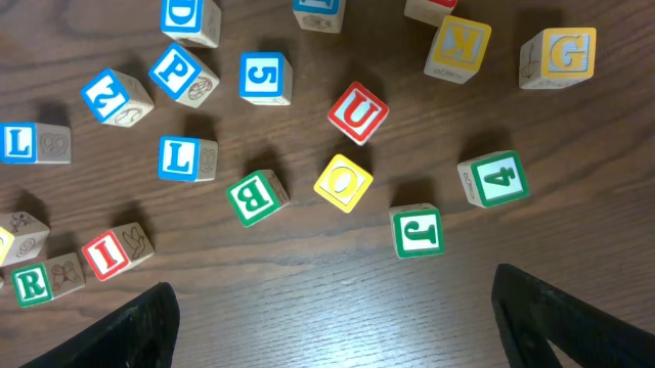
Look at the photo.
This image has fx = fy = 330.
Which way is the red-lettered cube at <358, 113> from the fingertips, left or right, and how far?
Right 0.9in.
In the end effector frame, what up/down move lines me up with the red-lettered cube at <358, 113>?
Up 0.8in.
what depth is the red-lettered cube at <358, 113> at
8.6in.
